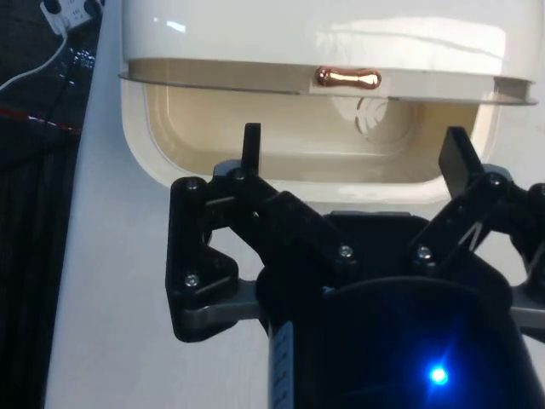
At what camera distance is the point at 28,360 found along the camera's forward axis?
1358 millimetres

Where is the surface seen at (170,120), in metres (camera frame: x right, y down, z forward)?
(-0.120, -0.108, 0.605)

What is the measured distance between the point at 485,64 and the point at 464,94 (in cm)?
2.3

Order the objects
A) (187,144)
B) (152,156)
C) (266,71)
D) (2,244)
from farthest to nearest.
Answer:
(2,244), (187,144), (152,156), (266,71)

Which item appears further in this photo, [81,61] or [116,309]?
[81,61]

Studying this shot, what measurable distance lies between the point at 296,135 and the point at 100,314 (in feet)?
1.110

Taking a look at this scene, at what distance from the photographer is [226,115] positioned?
0.610 m

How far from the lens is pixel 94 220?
2.094 ft

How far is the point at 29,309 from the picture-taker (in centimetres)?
132.2

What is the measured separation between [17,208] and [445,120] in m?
1.062

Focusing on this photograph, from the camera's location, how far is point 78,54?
1339mm

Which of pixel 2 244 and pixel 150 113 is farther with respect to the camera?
pixel 2 244

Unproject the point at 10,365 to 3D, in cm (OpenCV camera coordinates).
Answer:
(-68.6, 39.7, 136.1)

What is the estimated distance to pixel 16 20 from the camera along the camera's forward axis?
51.84 inches

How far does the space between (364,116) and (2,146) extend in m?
1.132

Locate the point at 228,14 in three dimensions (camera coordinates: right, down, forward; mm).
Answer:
(-29, -127, 333)

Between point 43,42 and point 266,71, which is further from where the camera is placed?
point 43,42

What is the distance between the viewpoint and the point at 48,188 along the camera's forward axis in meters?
1.248

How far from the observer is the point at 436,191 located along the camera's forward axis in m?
0.505

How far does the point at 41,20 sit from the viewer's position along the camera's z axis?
4.327 ft

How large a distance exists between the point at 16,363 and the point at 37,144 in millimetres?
576

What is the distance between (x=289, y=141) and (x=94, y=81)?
23.4 cm

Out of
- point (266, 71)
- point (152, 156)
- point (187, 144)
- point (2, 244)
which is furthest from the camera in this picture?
point (2, 244)
